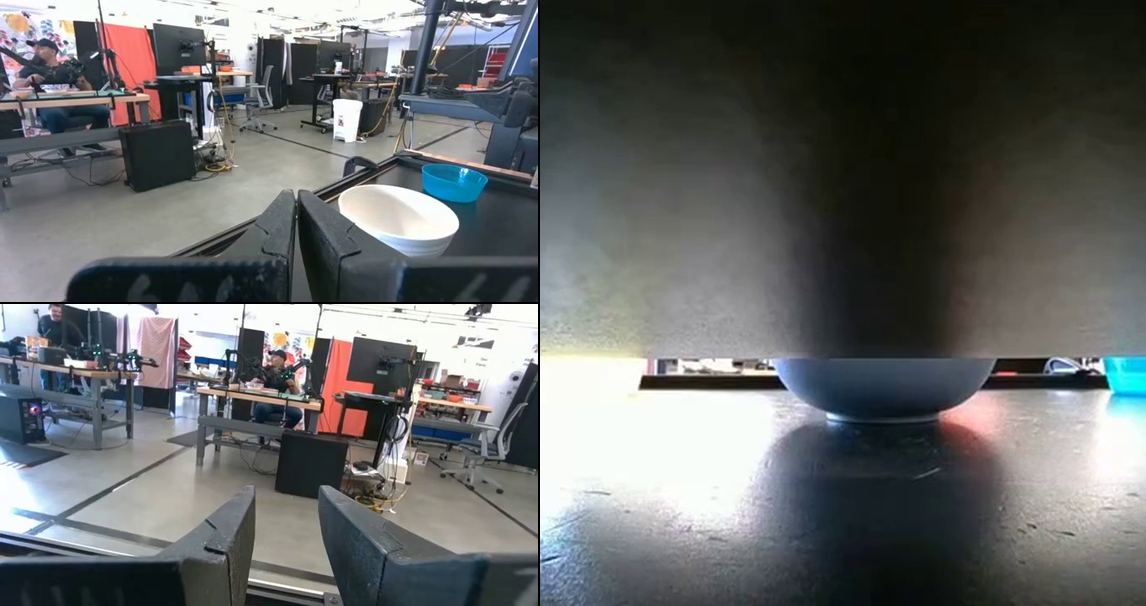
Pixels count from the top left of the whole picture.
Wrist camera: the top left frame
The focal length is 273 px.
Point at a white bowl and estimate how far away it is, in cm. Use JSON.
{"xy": [403, 219], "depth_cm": 40.6}
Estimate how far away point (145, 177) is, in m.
2.422
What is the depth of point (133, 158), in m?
2.318
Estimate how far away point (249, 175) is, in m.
2.858
